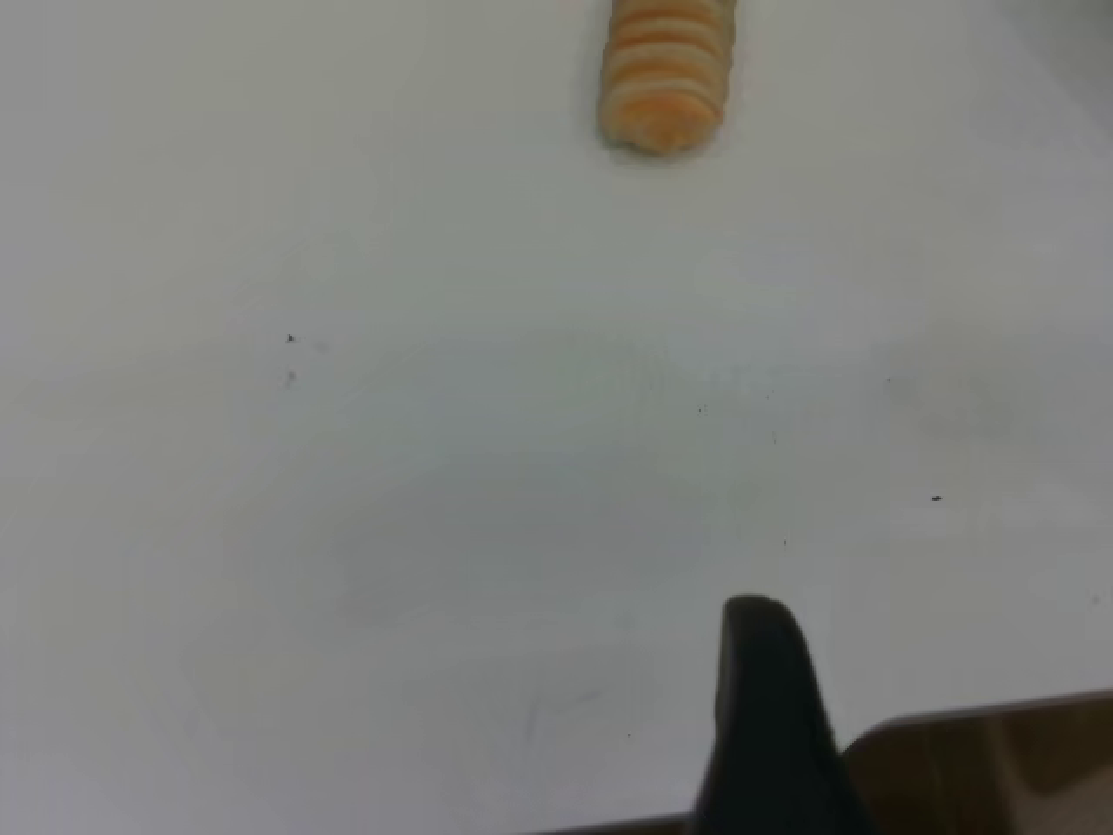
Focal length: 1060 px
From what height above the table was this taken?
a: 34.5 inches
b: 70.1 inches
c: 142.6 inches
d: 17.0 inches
d
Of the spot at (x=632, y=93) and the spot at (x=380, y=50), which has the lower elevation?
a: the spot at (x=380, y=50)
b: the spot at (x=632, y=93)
a
